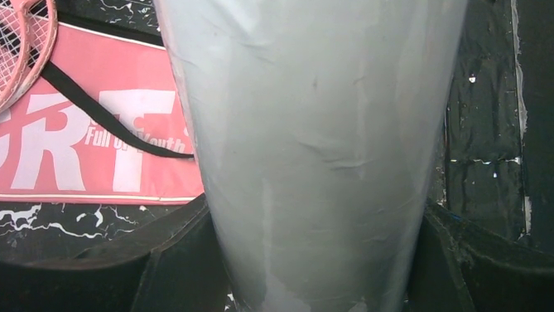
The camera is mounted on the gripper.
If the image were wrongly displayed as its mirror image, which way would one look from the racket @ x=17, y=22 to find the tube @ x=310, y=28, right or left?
Left.

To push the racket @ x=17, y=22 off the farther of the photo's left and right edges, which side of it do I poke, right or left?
Left.

